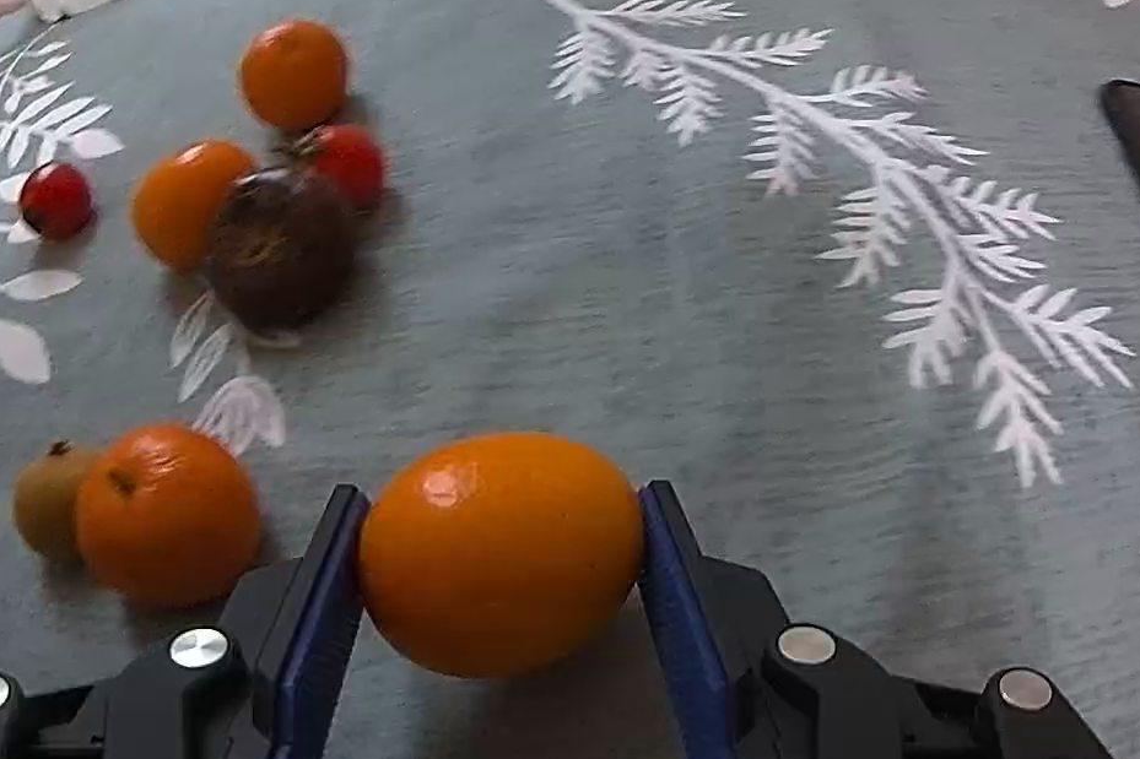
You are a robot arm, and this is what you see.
Should the photographer's focus distance for the orange near [498, 549] be set nearer or farther compared with that for the tomato near [55, 201]? Format: JSON
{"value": "nearer"}
Suppose a laser rangefinder on the camera measures both. Which reflection returns later, the small tan fruit near [49, 483] or the orange near [498, 549]? Format: JSON
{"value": "the small tan fruit"}
If this photo were flipped top to bottom, which half would the small tan fruit near [49, 483] appear in, right or left? Format: JSON
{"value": "left"}
If a robot cleared objects in order of distance from the camera, farthest first, would the small tan fruit near [49, 483] be cleared before the tomato near [55, 201]? Format: JSON
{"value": "no"}
To stack the orange near [498, 549] on top of the small tan fruit near [49, 483], which way across the picture must the orange near [498, 549] be moved, left or right? Format: JSON
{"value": "left"}
If the aim is to nudge the orange near [498, 549] so it ends up nearer the dark brown fruit near [280, 234], should the gripper contact the orange near [498, 549] on its left or right side from the camera's perspective? Format: JSON
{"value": "right"}
